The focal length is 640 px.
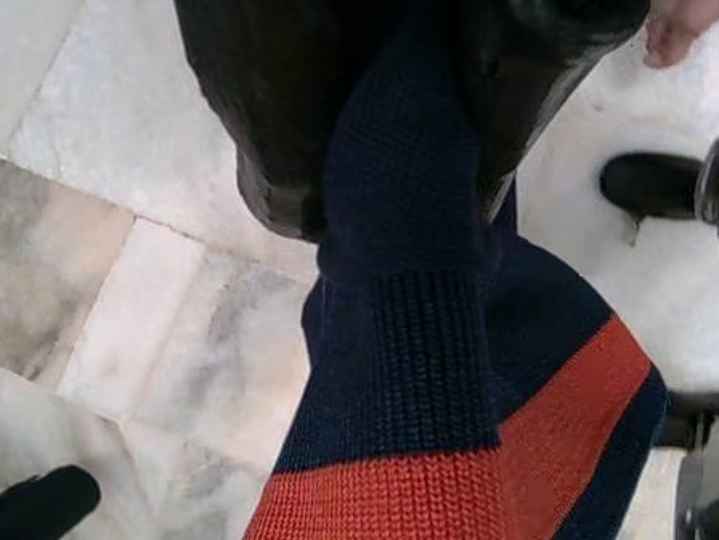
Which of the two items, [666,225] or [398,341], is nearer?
[398,341]

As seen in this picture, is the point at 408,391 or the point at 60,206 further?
the point at 60,206

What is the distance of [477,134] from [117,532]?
97.3 centimetres

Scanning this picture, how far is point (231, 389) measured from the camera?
2.706ft

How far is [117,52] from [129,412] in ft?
1.553

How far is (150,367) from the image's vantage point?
2.751 feet

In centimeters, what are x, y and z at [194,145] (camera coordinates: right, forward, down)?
(-20.6, 78.7, -15.5)

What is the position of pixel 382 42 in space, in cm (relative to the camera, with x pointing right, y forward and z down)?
(0.2, 6.0, -2.1)

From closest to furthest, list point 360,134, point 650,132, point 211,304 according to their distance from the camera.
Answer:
point 360,134 → point 650,132 → point 211,304

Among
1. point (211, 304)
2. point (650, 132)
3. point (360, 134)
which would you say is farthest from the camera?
point (211, 304)

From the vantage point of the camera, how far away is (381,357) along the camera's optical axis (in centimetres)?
6.0

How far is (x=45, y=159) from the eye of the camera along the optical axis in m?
0.824

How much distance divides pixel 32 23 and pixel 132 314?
40.2 cm

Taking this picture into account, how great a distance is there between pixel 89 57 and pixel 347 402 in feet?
2.812

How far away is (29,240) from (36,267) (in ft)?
0.125

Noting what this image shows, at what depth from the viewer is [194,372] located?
828mm

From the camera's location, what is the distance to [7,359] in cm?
87.6

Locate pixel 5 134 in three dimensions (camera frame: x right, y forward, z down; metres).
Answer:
(-0.478, 0.830, -0.183)

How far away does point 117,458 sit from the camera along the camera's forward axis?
0.866 meters

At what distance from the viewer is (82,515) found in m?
0.790

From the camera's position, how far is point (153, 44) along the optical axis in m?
0.777

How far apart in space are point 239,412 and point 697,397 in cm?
53.0

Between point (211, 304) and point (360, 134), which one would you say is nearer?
point (360, 134)
